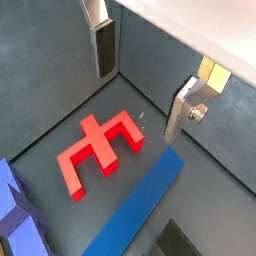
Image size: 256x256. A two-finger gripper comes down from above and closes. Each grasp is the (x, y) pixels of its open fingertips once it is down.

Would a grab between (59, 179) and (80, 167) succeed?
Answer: Yes

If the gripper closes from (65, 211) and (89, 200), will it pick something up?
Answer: No

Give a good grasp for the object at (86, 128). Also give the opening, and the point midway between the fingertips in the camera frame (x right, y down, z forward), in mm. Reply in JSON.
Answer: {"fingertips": [[88, 171], [118, 143]], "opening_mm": 74, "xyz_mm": [-43, 42, 318]}

